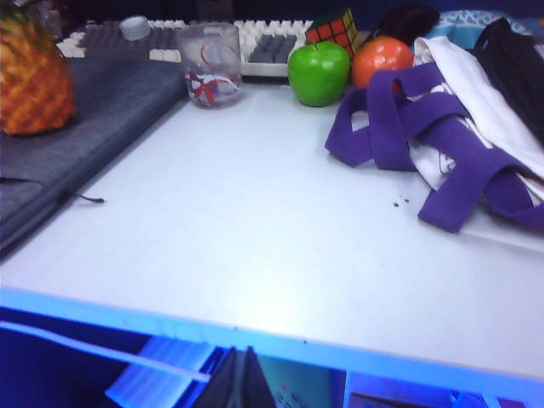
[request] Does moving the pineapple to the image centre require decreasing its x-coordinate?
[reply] no
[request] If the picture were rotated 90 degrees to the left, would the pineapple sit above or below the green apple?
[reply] below
